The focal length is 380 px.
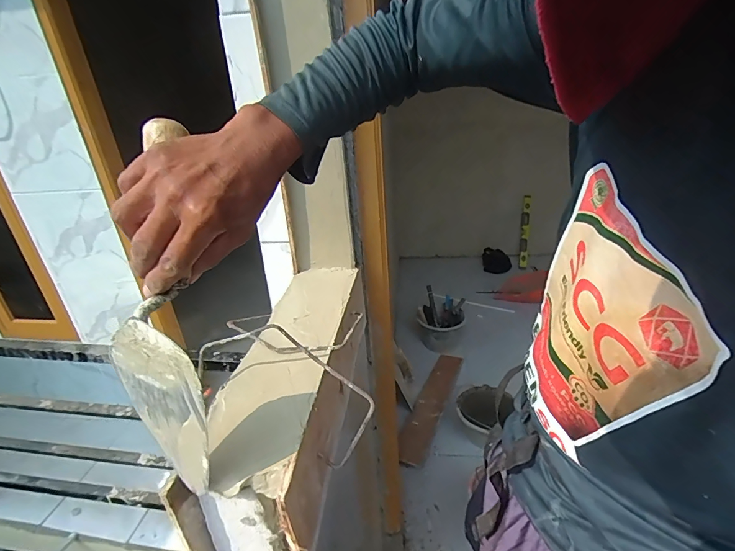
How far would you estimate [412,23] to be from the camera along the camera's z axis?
1.169 feet

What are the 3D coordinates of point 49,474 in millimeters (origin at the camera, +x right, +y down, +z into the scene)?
(-1214, 763, 1454)

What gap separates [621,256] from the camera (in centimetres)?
21.2

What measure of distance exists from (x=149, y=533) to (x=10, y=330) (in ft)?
3.926

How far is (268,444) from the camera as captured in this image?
0.365 meters

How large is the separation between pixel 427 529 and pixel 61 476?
1.378 meters

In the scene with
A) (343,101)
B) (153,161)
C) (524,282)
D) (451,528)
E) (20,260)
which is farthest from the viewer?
(524,282)

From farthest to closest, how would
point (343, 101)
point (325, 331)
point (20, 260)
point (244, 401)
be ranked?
point (20, 260)
point (325, 331)
point (244, 401)
point (343, 101)

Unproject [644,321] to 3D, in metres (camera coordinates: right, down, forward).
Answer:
(0.150, 0.025, 0.206)

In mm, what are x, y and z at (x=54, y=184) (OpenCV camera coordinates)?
(-1225, -356, 1490)

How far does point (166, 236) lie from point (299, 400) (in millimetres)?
229

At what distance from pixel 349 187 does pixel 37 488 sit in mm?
1762

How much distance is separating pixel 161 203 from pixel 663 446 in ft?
1.126

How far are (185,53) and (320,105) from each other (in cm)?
66.6

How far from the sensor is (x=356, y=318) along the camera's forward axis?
0.635 m

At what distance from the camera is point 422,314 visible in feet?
6.805

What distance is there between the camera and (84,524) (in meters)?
1.490

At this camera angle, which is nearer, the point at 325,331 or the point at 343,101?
the point at 343,101

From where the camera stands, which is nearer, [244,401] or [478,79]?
[478,79]

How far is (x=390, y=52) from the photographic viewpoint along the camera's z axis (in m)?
0.365

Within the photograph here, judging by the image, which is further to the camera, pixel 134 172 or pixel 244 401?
pixel 244 401

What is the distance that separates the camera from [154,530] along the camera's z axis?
145.0 centimetres

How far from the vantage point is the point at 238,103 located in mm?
664
